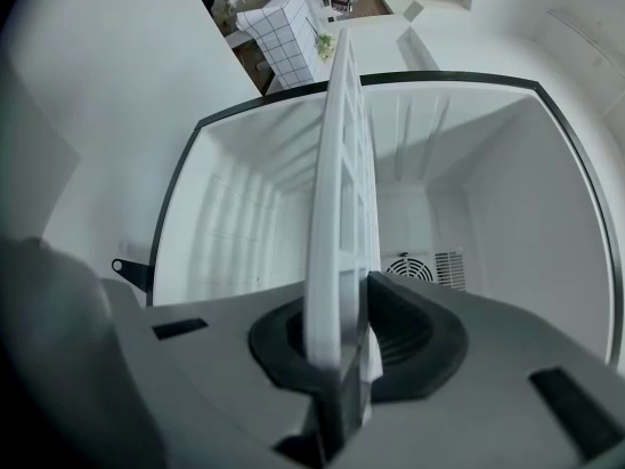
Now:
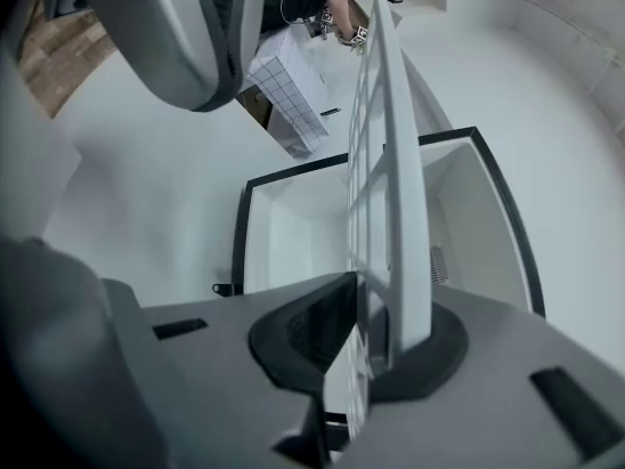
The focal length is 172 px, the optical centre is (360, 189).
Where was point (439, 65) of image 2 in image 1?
[458, 58]
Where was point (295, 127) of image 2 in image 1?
hidden
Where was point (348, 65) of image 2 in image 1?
[360, 46]
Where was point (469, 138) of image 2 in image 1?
[534, 92]
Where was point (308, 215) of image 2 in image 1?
[280, 186]
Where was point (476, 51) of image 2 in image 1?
[496, 52]
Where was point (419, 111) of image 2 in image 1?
hidden
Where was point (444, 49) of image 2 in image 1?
[464, 44]
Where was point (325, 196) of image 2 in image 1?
[304, 155]
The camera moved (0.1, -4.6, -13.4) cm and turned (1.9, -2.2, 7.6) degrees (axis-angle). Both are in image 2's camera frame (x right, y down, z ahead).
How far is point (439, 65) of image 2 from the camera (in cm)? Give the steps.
In image 1: (458, 58)
Lens distortion: too large to triangulate
Depth by eye ≈ 118.9 cm
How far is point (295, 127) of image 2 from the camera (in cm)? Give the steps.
In image 1: hidden, so can't triangulate
Depth by eye ≈ 100.9 cm
